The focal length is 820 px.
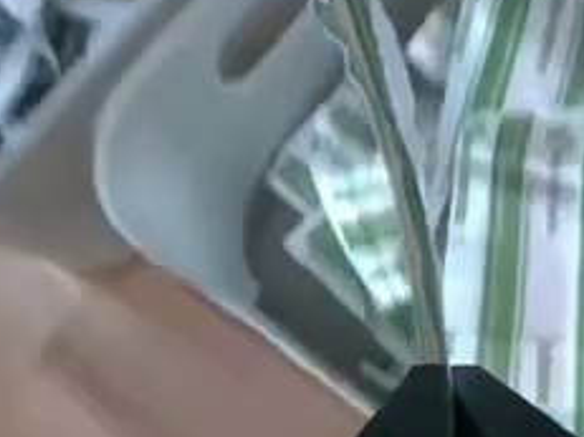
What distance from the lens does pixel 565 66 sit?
0.181m

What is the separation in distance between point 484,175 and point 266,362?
8.3cm

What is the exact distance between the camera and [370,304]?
0.176 metres

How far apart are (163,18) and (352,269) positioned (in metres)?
0.065

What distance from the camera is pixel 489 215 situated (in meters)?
0.174

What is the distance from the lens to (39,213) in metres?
0.188

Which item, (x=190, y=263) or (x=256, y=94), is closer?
(x=190, y=263)

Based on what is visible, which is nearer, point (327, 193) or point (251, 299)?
point (327, 193)

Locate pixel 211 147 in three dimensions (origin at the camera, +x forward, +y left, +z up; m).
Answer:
(0.192, 0.018, 0.016)

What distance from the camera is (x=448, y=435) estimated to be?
8.1cm

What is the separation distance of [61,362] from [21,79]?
0.266 feet

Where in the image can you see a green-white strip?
(370, 79)

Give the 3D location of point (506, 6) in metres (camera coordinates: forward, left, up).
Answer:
(0.186, -0.050, 0.049)

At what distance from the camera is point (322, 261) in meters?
0.186

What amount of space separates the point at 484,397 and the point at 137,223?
90mm

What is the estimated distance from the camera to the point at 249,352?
22.6cm

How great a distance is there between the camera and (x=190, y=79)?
175 millimetres

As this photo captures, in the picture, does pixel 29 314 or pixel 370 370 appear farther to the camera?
pixel 29 314
